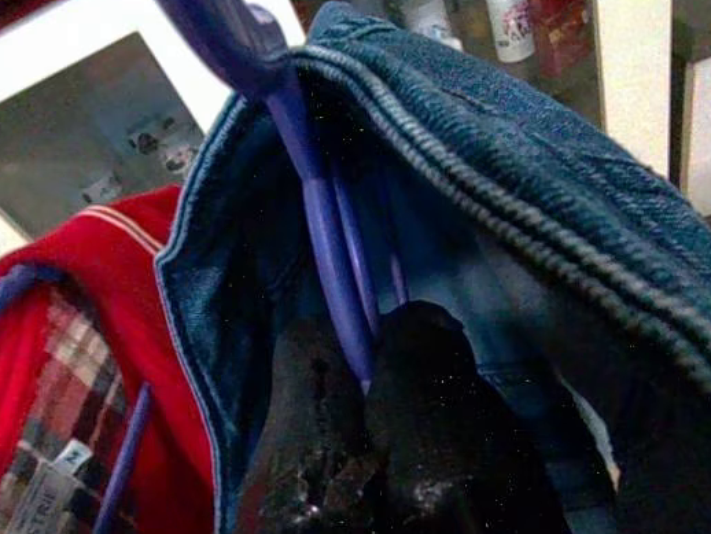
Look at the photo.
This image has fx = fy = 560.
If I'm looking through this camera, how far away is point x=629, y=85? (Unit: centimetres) 48.5 centimetres
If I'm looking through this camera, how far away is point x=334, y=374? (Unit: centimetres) 7.6 centimetres
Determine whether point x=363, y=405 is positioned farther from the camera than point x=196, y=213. no
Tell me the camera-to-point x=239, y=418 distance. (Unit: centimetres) 12.8 centimetres
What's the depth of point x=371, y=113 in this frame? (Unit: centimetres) 7.3 centimetres
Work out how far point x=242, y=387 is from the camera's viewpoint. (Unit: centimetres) 12.8 centimetres
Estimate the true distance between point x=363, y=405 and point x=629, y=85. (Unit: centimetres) 50.7 centimetres
